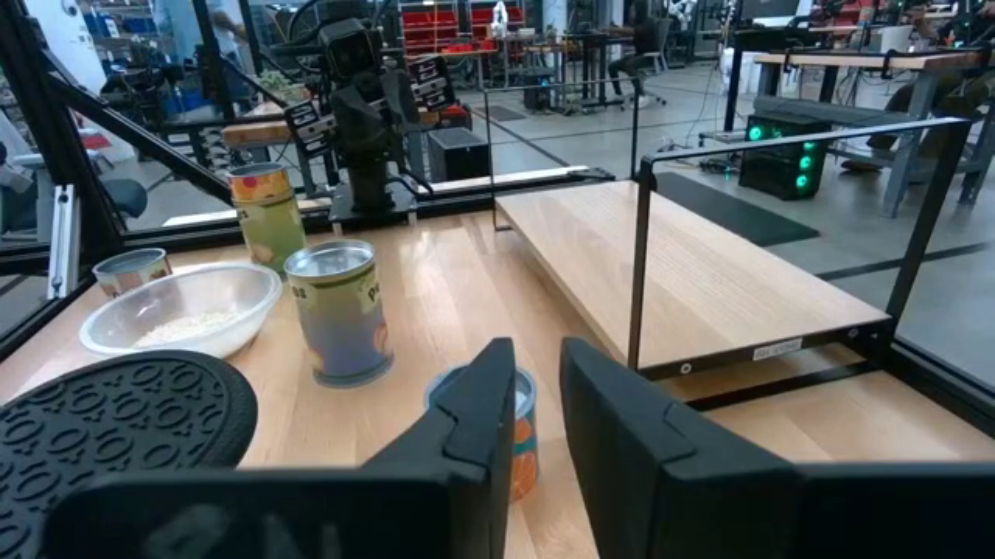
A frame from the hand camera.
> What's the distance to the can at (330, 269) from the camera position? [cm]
Roughly 36.3 cm
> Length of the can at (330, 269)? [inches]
Roughly 4.5 in
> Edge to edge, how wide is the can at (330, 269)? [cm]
Roughly 6.0 cm
